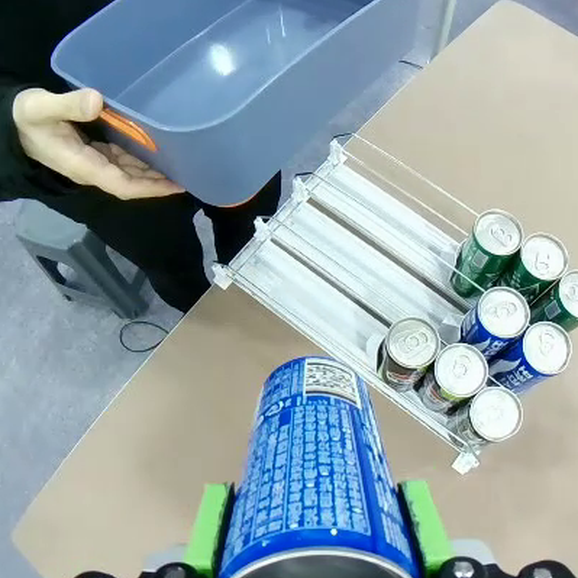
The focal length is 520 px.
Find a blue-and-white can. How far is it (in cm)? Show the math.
Position in the image: (496, 320)
Opposite edges: (476, 303), (513, 339)
Size in the image = √((513 - 476)² + (339 - 303)²) = 52 px
True size ≈ 5.0 cm
Distance from the camera = focal length × true size / size in the image = 520 × 5.0 / 52 = 50.0 cm
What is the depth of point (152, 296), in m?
1.588
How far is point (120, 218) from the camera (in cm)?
68.8
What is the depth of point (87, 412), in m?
1.494
